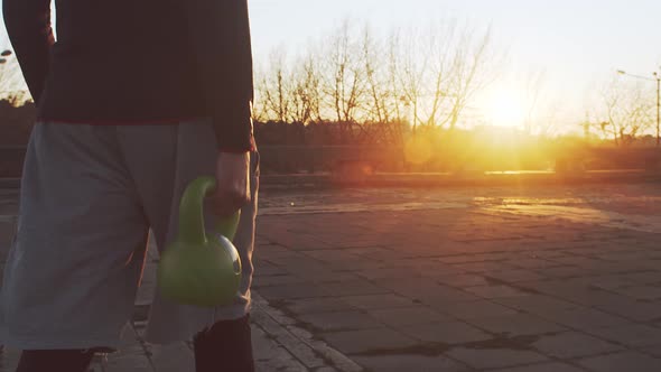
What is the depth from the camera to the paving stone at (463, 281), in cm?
508.2
